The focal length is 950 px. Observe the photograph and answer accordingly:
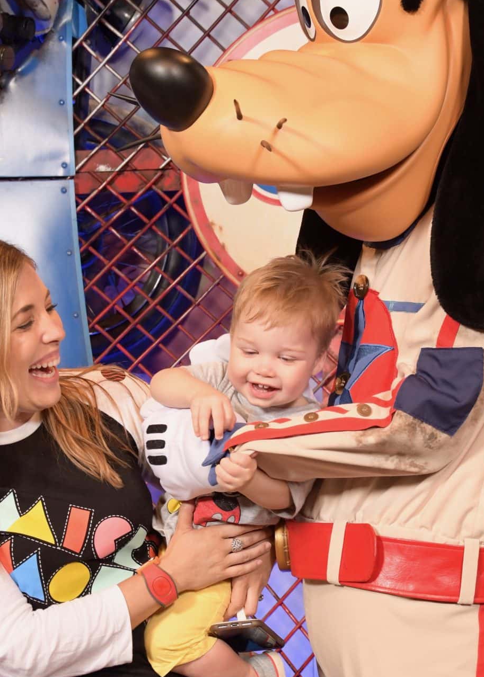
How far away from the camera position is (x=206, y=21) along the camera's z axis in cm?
209

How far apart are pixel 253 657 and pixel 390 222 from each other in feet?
2.06

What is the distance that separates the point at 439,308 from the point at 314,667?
5.18ft

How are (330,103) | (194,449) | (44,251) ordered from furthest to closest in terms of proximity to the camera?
(44,251) → (194,449) → (330,103)

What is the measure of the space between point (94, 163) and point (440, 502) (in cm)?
115

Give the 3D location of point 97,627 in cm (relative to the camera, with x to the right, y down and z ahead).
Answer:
(-17, 34, 114)

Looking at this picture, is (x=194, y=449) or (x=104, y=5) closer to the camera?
(x=194, y=449)

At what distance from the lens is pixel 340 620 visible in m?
1.11

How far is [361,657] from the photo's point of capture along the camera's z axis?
1081mm

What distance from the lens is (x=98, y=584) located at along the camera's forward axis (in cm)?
121

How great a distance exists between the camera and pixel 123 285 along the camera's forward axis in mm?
2247

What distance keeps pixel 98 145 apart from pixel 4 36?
0.28 meters

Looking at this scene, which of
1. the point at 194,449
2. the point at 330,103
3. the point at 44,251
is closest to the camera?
the point at 330,103

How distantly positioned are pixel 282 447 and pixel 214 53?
1356 mm

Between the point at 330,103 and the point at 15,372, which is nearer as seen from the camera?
the point at 330,103

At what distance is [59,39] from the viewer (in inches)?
74.2

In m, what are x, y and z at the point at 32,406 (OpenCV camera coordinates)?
(-0.27, 0.09, 1.21)

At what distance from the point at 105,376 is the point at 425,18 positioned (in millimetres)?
671

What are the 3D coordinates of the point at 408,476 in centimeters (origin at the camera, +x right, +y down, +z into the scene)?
(18, 15, 106)

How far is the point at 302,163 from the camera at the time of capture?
0.92 meters

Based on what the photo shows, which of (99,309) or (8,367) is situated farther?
(99,309)

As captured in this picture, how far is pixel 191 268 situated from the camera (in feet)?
6.55

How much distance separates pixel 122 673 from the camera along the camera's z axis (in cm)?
121
